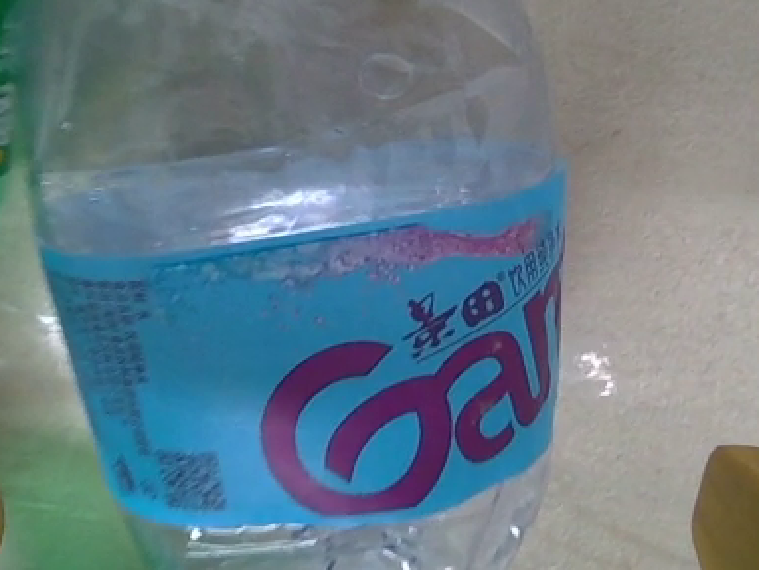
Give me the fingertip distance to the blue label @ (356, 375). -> Distance is 14 mm.
